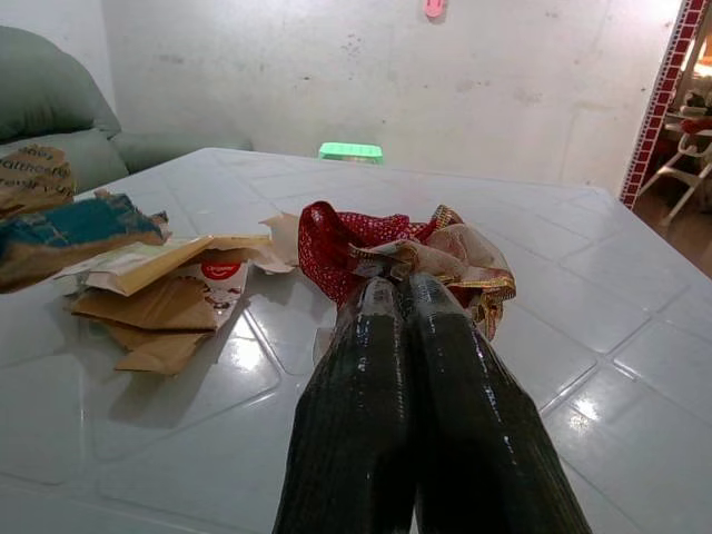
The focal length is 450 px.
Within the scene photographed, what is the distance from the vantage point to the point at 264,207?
1.972 feet

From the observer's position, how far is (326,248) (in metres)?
0.13

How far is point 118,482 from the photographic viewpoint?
8.01 inches

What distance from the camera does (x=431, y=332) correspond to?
7.1 centimetres

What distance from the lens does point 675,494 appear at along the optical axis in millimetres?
215

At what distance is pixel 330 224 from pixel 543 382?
0.22m

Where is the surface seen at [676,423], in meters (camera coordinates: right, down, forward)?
(0.187, 0.093, 0.259)

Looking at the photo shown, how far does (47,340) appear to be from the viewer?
29.5 cm

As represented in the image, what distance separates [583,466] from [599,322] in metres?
0.17

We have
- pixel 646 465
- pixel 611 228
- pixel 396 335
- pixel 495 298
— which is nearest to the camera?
pixel 396 335

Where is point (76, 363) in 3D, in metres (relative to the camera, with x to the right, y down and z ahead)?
(-0.170, 0.062, 0.277)

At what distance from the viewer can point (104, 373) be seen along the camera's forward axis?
270 millimetres

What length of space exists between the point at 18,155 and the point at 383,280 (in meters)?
0.19

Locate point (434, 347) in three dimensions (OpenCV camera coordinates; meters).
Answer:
(0.012, 0.013, 0.068)

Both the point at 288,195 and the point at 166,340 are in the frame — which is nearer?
the point at 166,340

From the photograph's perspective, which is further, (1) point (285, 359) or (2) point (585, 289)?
(2) point (585, 289)

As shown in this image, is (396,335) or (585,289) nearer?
(396,335)

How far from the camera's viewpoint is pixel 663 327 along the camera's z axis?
361mm

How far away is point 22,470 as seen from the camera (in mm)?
206

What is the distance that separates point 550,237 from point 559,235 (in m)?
0.02

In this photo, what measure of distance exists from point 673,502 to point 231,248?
32.8 cm

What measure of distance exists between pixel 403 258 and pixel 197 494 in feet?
0.51

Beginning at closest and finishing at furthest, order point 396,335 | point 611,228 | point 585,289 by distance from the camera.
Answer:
1. point 396,335
2. point 585,289
3. point 611,228
